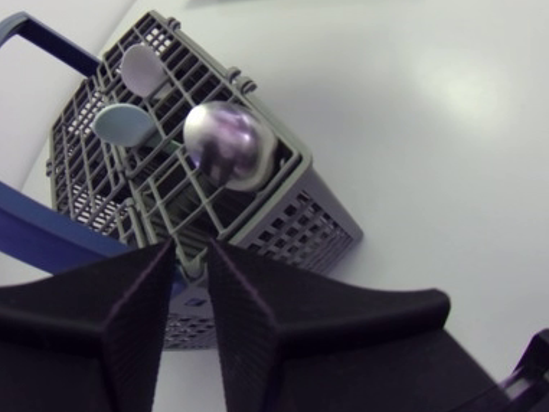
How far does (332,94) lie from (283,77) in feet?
0.190

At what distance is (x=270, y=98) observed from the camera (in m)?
0.289

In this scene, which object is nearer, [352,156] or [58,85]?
[352,156]

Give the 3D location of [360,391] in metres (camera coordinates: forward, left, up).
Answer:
(0.045, -0.015, -0.029)

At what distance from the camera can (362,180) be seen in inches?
8.92

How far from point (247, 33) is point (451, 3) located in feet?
0.757

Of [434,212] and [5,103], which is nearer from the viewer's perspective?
[434,212]

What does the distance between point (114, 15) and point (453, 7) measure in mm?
656

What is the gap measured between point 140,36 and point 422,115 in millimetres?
221

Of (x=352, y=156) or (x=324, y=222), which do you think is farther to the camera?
(x=352, y=156)

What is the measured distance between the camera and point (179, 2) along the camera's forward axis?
1.478ft

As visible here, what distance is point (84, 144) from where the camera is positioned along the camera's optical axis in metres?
0.193

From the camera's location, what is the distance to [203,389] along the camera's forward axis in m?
0.223

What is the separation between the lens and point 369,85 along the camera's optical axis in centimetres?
24.5

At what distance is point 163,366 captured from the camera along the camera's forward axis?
24.5 centimetres

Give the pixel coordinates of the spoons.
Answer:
[226, 143]

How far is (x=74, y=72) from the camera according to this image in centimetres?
54.0

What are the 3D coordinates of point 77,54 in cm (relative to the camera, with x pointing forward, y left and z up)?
(20.0, 15.0, 11.8)
